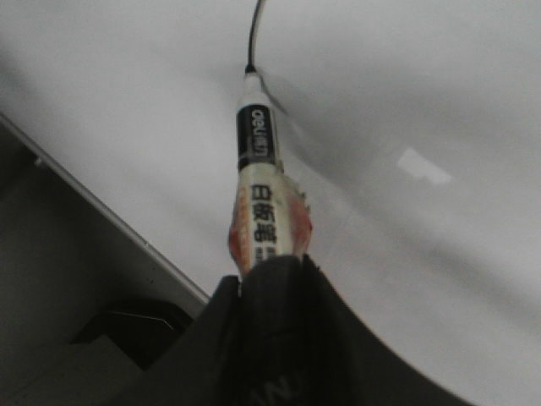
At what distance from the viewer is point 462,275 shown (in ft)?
0.551

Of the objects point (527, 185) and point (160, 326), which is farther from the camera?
point (160, 326)

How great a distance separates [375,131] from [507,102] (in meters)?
0.045

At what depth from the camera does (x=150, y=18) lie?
0.634ft

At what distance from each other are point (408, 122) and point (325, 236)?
83 millimetres

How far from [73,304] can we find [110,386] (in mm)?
418

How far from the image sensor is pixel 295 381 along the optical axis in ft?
0.219

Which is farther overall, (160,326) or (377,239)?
(160,326)

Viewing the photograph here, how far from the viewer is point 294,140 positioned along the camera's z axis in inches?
7.23

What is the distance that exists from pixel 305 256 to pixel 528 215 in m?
0.078

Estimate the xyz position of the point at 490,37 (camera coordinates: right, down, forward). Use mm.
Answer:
(60, -42, 113)

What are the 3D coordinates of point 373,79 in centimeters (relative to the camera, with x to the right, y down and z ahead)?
(3.6, -3.9, 14.3)

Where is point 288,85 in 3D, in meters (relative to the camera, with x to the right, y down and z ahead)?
(0.008, -0.043, 0.168)

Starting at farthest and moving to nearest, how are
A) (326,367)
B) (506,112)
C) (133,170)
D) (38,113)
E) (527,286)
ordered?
(38,113) → (133,170) → (527,286) → (506,112) → (326,367)

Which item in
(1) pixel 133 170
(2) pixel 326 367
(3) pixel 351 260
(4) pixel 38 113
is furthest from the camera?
(4) pixel 38 113

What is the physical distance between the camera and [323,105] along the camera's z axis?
0.163m

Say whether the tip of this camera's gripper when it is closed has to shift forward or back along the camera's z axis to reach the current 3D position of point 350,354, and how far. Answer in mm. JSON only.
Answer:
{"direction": "back", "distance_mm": 44}

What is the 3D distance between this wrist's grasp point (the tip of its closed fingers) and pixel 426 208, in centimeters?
7.7

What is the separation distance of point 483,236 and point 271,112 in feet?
0.289

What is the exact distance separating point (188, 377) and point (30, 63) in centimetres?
29.7

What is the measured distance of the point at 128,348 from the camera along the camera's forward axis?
35.78 inches

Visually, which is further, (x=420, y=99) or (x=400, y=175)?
(x=400, y=175)

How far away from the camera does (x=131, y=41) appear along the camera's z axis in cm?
21.1

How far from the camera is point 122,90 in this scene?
24.2 centimetres

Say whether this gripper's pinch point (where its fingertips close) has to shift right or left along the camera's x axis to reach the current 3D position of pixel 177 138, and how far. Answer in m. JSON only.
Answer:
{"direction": "left", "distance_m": 0.054}

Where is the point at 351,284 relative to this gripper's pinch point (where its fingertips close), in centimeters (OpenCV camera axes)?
(4.1, 1.6, 10.3)

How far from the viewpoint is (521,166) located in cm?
12.8
